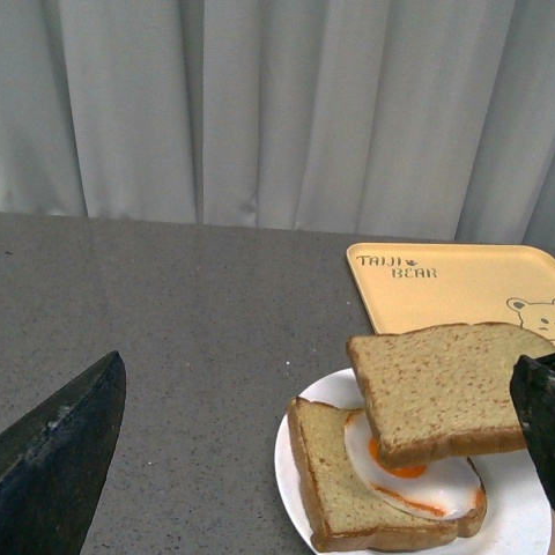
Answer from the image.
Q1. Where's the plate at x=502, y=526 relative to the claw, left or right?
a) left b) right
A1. b

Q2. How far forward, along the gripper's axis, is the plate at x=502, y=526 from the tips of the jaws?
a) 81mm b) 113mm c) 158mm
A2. b

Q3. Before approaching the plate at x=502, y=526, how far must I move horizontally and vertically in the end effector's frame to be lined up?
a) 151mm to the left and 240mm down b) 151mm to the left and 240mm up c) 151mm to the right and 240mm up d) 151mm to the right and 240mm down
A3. d

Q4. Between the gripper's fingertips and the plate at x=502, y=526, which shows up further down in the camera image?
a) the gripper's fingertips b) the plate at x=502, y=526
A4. b

